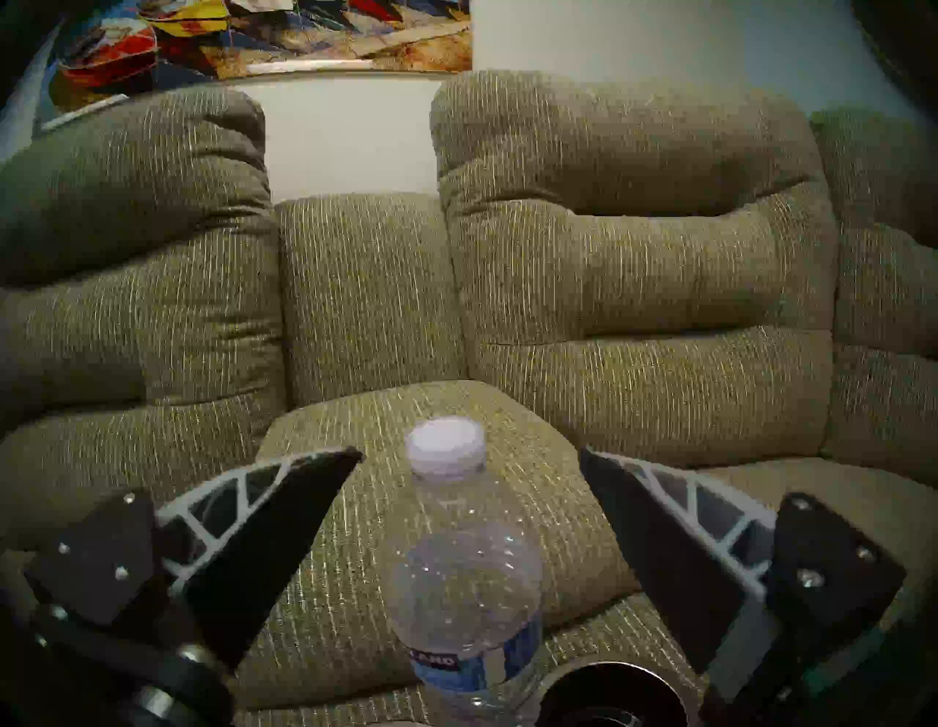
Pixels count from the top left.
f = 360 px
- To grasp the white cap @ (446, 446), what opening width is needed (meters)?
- Looks like 0.028 m.
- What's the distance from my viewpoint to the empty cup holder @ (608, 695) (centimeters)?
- Its depth is about 18.6 cm.
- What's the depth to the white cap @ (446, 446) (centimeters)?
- Close to 11.9 cm.
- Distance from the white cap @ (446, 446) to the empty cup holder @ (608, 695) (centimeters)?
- Roughly 22.5 cm in a straight line.
